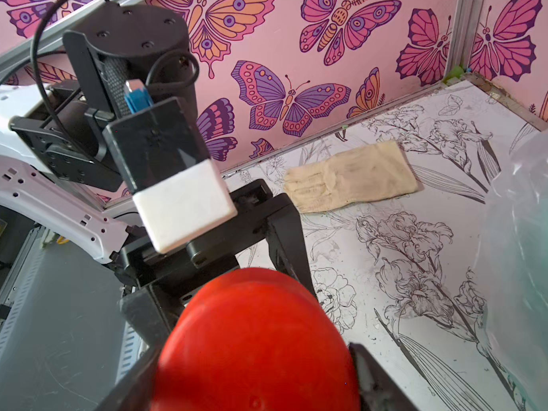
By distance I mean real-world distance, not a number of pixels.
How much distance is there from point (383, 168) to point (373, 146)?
0.199 ft

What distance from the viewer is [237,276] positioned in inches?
3.35

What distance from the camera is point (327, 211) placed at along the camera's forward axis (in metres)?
0.54

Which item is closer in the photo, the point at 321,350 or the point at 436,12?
the point at 321,350

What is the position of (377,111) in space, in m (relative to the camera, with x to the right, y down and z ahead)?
(0.257, -0.220, 0.696)

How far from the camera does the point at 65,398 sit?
0.46m

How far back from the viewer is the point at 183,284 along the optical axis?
170mm

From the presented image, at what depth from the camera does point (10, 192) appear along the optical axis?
12.77 inches

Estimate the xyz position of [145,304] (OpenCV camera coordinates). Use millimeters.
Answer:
(-72, 51, 143)

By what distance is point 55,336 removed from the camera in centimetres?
55.2

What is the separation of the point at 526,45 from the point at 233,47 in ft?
1.80

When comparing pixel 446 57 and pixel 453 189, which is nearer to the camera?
pixel 453 189

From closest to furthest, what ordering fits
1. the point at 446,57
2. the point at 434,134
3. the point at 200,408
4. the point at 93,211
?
the point at 200,408, the point at 93,211, the point at 434,134, the point at 446,57

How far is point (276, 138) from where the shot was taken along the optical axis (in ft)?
2.43

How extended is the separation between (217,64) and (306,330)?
611mm

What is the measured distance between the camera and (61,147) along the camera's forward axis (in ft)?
0.64

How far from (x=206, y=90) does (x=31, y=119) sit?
1.479 feet

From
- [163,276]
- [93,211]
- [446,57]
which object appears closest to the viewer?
[163,276]

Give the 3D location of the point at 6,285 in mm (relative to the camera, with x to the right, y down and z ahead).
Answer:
(-765, 212, 706)

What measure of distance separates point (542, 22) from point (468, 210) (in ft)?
1.06

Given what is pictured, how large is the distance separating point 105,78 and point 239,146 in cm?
58.8

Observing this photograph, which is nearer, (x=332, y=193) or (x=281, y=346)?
(x=281, y=346)

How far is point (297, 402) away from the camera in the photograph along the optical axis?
7.3 cm
